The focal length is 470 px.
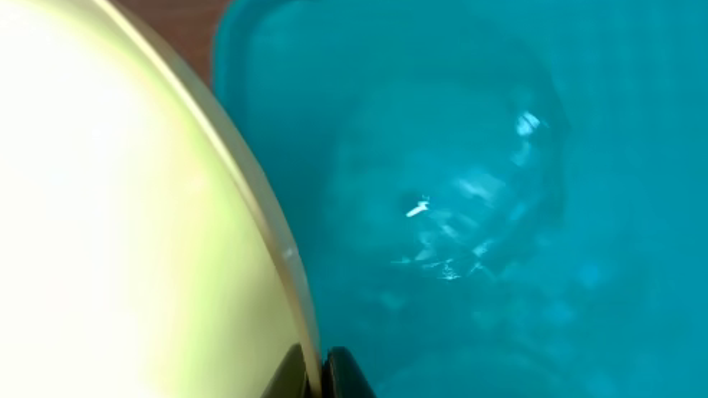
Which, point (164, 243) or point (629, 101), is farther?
point (629, 101)

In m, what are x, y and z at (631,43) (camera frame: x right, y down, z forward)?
(0.142, -0.080, 0.251)

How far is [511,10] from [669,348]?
0.187 metres

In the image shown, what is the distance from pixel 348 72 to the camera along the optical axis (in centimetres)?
26.9

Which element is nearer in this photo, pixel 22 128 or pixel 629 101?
pixel 22 128

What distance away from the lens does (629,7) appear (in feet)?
0.829

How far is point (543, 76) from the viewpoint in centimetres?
25.4

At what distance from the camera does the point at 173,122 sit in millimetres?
95

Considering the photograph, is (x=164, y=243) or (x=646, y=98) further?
(x=646, y=98)

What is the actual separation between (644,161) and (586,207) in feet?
0.118

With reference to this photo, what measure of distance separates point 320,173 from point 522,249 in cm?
11.3

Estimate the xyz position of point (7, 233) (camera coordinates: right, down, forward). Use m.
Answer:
(-0.087, 0.009, 0.110)

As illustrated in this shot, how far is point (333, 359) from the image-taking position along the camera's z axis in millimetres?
84

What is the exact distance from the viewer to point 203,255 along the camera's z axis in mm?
100

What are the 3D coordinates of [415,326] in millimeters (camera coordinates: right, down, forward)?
(32, 67, 247)

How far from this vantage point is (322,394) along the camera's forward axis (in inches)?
3.10

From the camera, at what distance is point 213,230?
0.099 m

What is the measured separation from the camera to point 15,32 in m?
0.097

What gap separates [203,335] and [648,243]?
0.730 ft

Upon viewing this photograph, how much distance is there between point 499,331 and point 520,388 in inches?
1.14

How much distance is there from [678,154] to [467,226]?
0.352 ft
